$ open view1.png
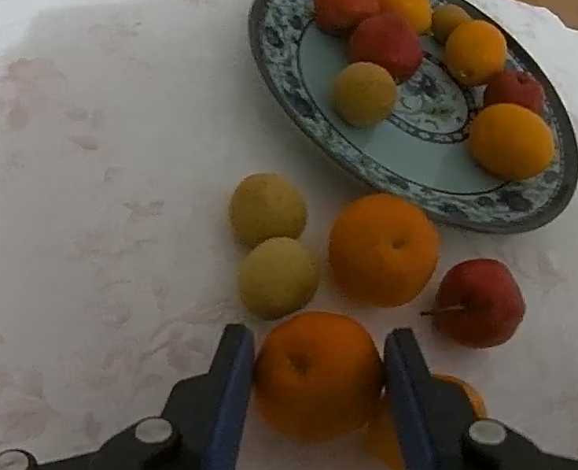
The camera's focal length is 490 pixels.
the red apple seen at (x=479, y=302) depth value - 5.7 inches
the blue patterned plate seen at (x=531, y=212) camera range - 7.4 inches
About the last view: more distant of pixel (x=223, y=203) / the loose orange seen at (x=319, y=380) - Pixel (x=223, y=203)
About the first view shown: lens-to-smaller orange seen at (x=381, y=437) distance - 4.9 inches
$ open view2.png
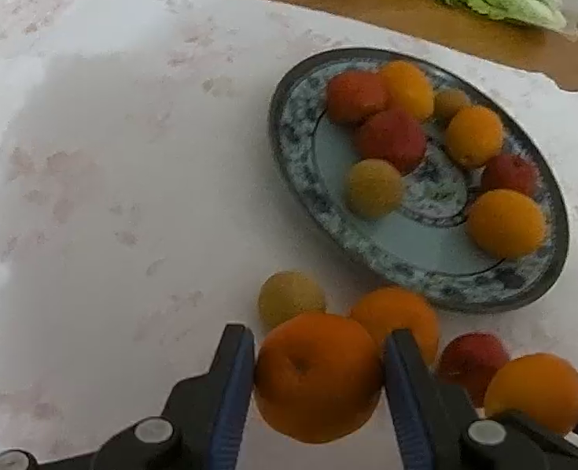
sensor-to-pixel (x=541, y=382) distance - 5.1 inches
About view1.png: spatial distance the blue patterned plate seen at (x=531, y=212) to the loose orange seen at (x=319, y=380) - 5.1 inches
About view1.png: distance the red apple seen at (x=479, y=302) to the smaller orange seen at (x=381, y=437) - 2.1 inches
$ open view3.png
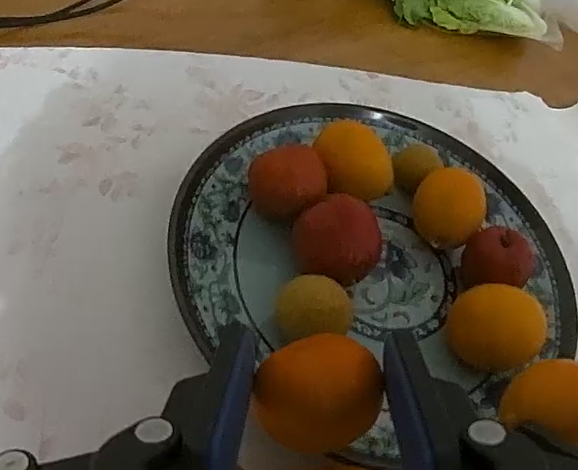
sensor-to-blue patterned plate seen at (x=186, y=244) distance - 6.7 inches
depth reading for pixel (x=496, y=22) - 14.8 inches
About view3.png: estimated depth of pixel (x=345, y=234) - 6.7 inches
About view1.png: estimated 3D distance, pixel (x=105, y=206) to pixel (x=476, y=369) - 5.6 inches
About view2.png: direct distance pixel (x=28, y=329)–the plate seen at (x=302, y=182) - 5.1 inches
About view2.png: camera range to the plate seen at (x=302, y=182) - 8.3 inches
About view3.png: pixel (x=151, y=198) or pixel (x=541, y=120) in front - Pixel (x=151, y=198)
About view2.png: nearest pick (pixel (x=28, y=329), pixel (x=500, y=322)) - Pixel (x=28, y=329)
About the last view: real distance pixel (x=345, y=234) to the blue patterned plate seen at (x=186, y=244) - 2.2 inches
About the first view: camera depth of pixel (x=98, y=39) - 7.3 inches
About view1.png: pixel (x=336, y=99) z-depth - 7.3 inches
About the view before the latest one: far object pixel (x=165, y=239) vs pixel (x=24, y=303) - Pixel (x=165, y=239)
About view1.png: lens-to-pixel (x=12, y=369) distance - 4.7 inches
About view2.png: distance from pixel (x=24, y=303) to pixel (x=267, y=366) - 3.9 inches
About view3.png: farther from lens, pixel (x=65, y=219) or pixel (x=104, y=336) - Pixel (x=65, y=219)
